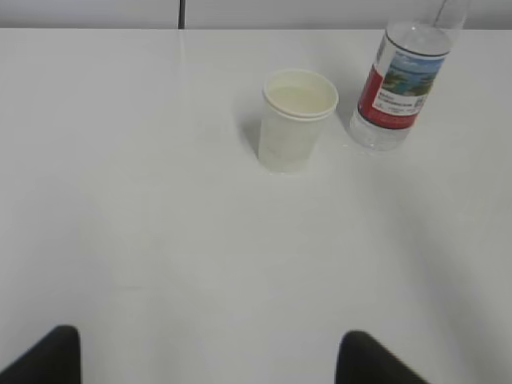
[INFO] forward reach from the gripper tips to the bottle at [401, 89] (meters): 0.392
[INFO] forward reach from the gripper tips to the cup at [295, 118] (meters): 0.347
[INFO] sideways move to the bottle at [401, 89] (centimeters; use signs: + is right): 18.5
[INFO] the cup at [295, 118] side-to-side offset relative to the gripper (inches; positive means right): 3.1
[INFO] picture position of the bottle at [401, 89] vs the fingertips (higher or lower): higher
